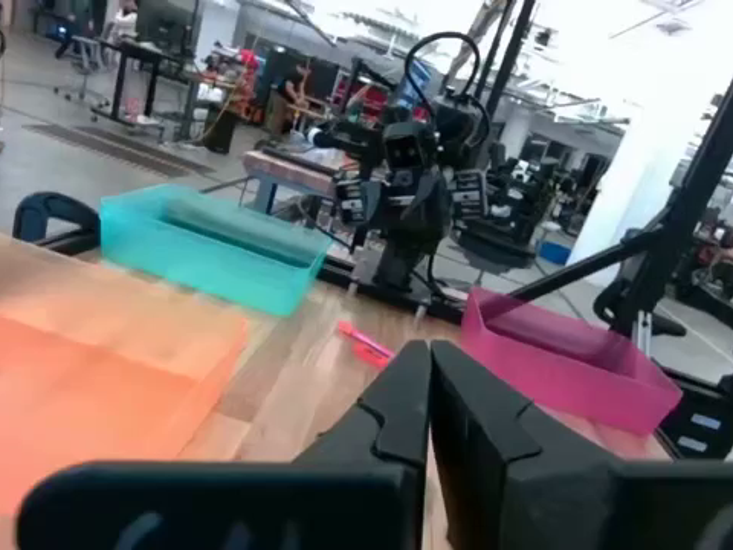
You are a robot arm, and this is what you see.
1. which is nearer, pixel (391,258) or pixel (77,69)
Going with pixel (391,258).
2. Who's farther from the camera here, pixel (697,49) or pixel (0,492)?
Pixel (697,49), I'd say.
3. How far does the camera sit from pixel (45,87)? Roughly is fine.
It's about 482 centimetres away.
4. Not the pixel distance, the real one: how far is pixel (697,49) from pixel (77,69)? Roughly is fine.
About 562 centimetres, straight-line.
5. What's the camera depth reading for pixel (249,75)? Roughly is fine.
448 centimetres, roughly.
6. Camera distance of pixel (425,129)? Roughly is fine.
It's about 59 centimetres away.
